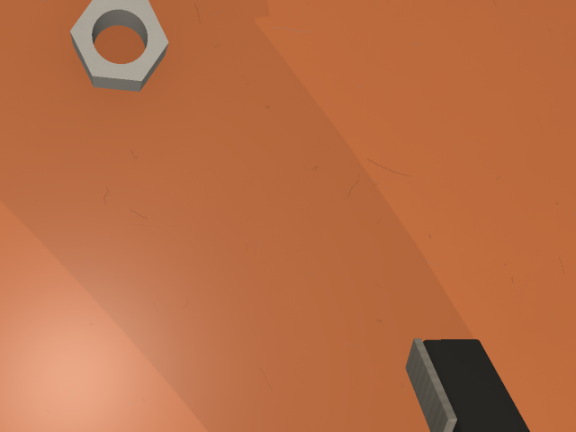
The left/right gap between the gripper fingers and pixel column 410, row 16 measures 98 millimetres to the right.
The nut is positioned to the gripper's left.
The left-right offset of pixel column 208, row 179 with respect to the end effector is 6 millimetres to the right.
